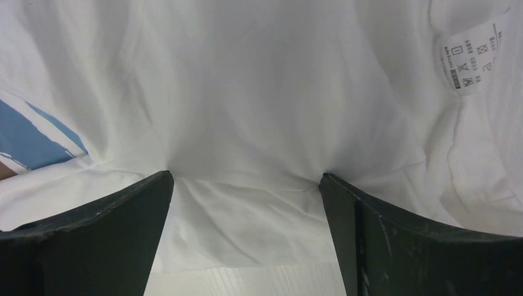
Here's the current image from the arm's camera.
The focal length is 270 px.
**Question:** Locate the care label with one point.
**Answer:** (471,52)

